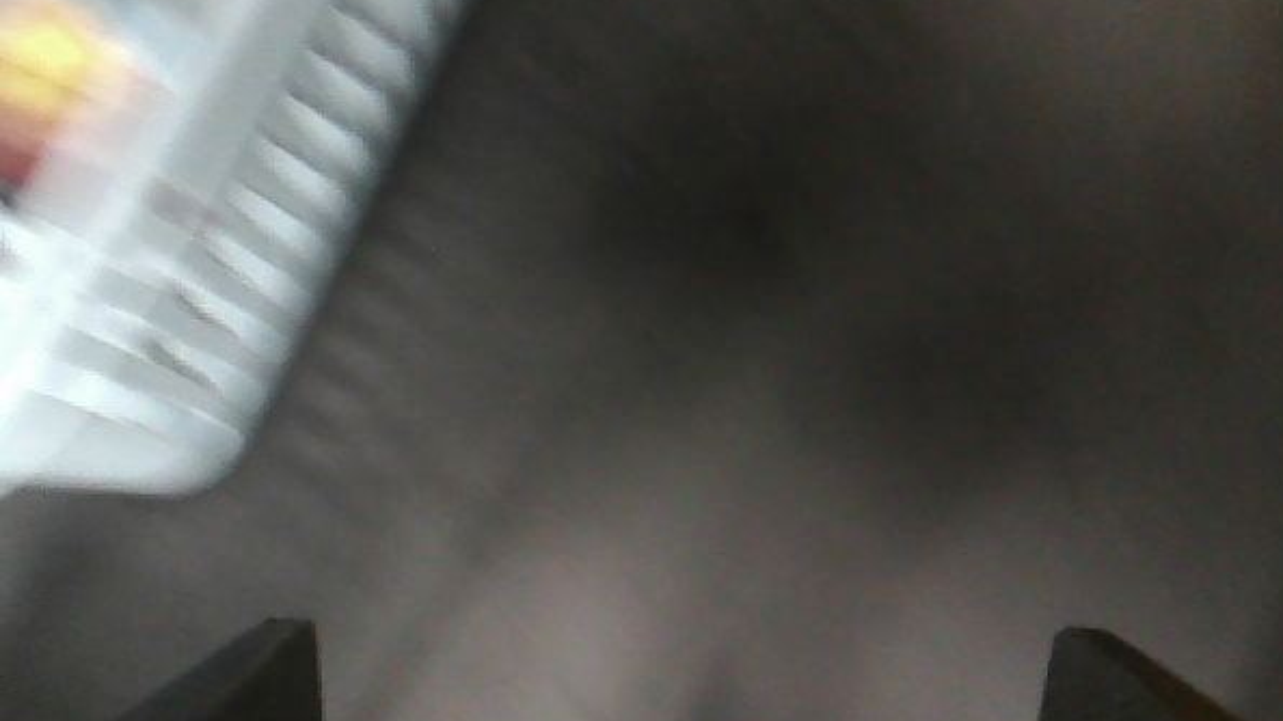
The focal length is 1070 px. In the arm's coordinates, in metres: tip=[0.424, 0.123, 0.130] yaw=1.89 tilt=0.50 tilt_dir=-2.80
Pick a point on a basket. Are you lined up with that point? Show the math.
Basket: pixel (152, 232)
Going straight down, the gripper lands at: (684, 617)
Gap right in the image ≈ -0.116 m
Gap up in the image ≈ 0.085 m
Image right, in the arm's axes = (cos(yaw), sin(yaw)) = (cos(1.89), sin(1.89)) = (-0.314, 0.949)
Image up, in the arm's axes = (-sin(yaw), cos(yaw)) = (-0.949, -0.314)
Move = gap right × image right + gap up × image up = -0.116 × (-0.314, 0.949) + 0.085 × (-0.949, -0.314) = (-0.044, -0.137) m
New position = tip + move = (0.424, 0.123) + (-0.044, -0.137) = (0.380, -0.014) m
Distance to move = √((-0.044)² + (-0.137)²) = 0.144 m
Lined up (within 0.02 m)? 0.144 ≥ 0.02, so no
